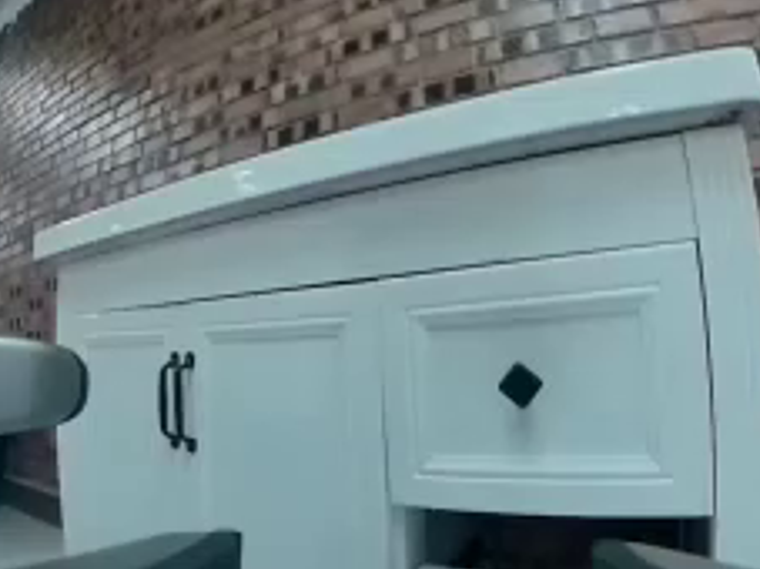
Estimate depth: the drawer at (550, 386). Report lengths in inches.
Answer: 16.0in
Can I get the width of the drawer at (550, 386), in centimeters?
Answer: 27.6cm
